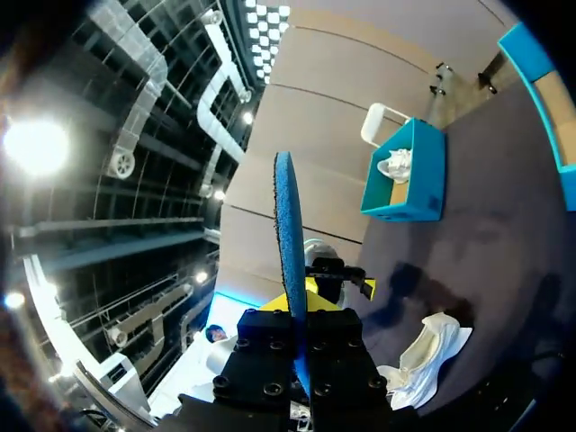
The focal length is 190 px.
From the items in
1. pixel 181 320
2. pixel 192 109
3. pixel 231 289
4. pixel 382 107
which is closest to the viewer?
pixel 382 107

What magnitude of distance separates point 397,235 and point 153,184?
198.13 inches

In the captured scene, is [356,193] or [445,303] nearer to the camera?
[445,303]

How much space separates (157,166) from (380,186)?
482.9 centimetres

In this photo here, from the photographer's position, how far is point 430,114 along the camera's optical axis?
150.3 centimetres

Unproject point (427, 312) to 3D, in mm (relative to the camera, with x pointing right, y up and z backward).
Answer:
(340, -247, -385)

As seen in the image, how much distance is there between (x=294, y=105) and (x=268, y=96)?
310 mm

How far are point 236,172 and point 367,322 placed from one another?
5.727 feet

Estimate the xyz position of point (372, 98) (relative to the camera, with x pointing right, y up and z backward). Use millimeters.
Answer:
(766, 1324, -1626)

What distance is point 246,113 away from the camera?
5.397m

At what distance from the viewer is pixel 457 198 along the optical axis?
0.385 metres

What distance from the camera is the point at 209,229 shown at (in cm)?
581.0

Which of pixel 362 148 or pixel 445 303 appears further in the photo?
pixel 362 148

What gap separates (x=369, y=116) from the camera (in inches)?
61.08

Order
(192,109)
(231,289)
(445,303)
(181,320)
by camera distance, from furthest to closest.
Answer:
(181,320)
(192,109)
(231,289)
(445,303)

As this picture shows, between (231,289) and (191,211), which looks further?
(191,211)

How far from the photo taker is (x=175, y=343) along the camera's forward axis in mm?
4241

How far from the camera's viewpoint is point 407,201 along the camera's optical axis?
0.441m

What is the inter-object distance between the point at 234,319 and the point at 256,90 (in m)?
6.274

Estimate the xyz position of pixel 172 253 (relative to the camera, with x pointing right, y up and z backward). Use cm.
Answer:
(-374.0, -93.0, -454.4)

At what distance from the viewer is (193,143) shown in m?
4.394

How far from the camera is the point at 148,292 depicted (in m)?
3.566

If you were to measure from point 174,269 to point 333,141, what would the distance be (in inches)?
220.10
